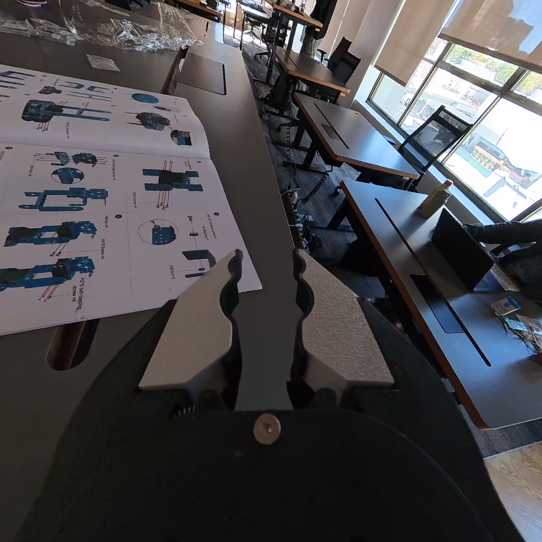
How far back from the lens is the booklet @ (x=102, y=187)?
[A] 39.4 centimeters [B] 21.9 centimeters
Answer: [B]
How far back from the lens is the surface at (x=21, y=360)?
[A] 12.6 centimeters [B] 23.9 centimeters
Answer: [A]
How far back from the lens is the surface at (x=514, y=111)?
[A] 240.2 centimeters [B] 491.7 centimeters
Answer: [A]
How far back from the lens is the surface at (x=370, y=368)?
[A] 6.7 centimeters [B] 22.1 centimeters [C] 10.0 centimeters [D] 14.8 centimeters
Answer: [A]
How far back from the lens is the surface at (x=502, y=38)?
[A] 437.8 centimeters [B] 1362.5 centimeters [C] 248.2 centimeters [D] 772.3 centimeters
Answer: [C]
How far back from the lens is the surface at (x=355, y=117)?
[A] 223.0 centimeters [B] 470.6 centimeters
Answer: [A]
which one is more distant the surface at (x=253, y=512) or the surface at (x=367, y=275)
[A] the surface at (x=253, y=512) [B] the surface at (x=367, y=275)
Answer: [B]
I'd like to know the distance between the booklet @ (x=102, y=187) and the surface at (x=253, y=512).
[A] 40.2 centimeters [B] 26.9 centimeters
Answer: [B]
